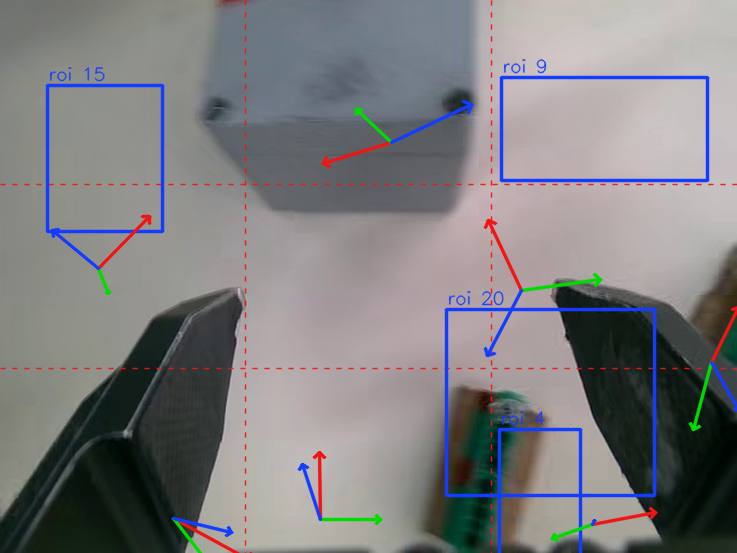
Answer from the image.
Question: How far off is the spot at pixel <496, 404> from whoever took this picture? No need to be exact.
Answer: 14 centimetres

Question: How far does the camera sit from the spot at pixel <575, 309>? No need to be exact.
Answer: 9 centimetres

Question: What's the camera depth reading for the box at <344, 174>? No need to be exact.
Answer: 15 centimetres

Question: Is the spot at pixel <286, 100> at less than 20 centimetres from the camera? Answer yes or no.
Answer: yes

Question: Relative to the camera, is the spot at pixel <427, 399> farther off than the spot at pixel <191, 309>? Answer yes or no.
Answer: yes

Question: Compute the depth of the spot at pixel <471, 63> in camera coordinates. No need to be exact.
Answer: 12 centimetres

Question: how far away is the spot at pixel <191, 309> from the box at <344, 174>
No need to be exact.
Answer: 8 centimetres

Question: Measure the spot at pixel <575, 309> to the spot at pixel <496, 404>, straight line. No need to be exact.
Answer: 6 centimetres

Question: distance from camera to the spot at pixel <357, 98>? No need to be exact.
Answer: 12 centimetres

